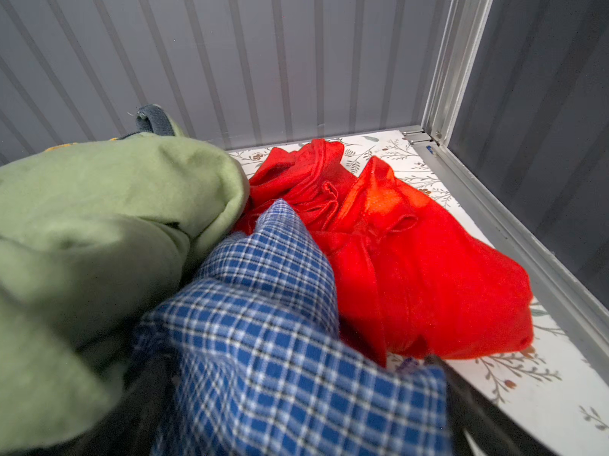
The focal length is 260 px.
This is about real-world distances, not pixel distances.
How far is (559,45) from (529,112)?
60 mm

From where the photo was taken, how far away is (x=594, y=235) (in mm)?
252

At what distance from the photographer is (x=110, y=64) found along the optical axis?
0.358 m

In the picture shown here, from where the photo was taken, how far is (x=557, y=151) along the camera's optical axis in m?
0.273

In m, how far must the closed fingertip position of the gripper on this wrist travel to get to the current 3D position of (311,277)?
0.035

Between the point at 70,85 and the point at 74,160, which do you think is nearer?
the point at 74,160

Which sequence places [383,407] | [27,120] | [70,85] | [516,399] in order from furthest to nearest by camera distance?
[27,120]
[70,85]
[516,399]
[383,407]

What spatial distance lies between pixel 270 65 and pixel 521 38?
31.1cm

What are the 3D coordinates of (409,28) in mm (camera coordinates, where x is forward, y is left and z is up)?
(367, -150, 268)

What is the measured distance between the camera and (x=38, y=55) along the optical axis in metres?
0.340

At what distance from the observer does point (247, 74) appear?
38.6cm

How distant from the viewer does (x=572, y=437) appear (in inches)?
6.19

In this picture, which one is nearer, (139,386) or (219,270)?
(139,386)

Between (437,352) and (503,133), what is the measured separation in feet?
1.017

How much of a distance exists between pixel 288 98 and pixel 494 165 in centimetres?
31.5

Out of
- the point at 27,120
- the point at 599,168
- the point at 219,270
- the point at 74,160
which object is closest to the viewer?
the point at 219,270

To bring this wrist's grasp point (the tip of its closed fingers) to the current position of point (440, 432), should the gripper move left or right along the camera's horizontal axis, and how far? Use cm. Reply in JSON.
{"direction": "right", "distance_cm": 3.7}

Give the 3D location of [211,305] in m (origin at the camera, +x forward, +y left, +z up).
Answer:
(0.081, 0.030, -0.023)

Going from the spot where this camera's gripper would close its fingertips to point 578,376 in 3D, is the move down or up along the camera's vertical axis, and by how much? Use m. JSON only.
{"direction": "down", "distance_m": 0.043}

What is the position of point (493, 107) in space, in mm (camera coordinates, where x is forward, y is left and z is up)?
(347, -250, 150)

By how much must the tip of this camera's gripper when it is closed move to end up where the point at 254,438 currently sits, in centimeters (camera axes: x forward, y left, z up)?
(-3.1, 0.8, -0.1)

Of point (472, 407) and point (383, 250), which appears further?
point (383, 250)

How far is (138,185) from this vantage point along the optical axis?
0.392ft

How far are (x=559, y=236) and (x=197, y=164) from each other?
0.363m

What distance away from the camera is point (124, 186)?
11.9 centimetres

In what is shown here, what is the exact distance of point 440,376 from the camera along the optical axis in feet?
0.242

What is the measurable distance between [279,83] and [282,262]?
36.6cm
